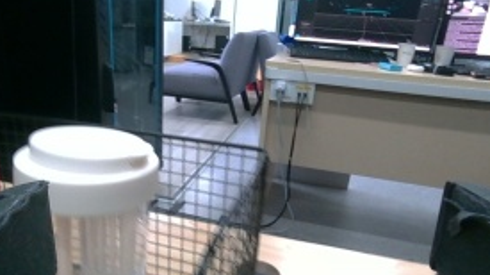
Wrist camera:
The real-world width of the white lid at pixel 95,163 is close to 81mm.
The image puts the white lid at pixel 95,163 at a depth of 214mm.
